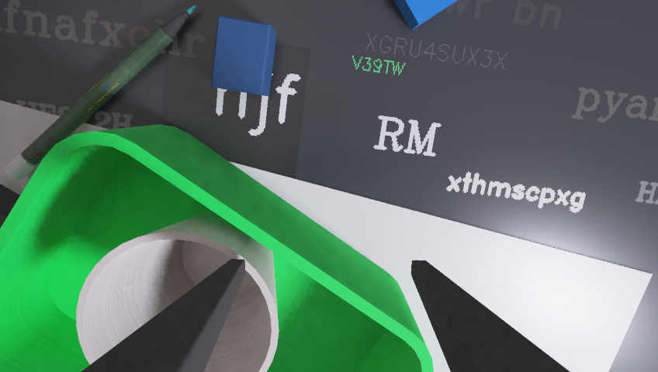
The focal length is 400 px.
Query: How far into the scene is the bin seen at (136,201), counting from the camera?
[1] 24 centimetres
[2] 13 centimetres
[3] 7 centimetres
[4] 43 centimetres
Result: [1] 24 centimetres
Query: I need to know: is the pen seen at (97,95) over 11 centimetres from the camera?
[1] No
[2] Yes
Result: [2] Yes
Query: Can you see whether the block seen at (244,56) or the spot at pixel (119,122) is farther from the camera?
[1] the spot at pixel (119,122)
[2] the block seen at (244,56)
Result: [1] the spot at pixel (119,122)
